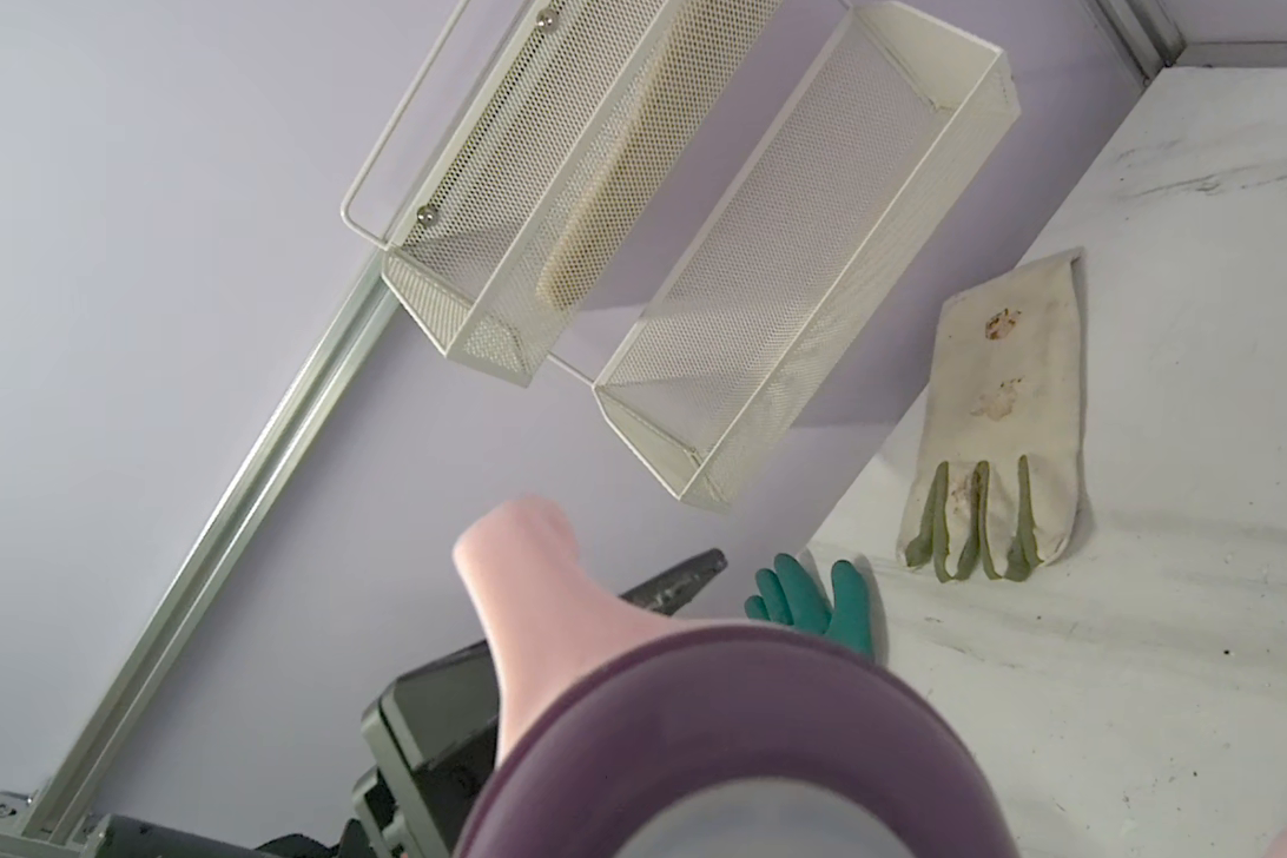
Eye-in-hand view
the cream glove near [995, 484] longest visible dimension (inches)	9
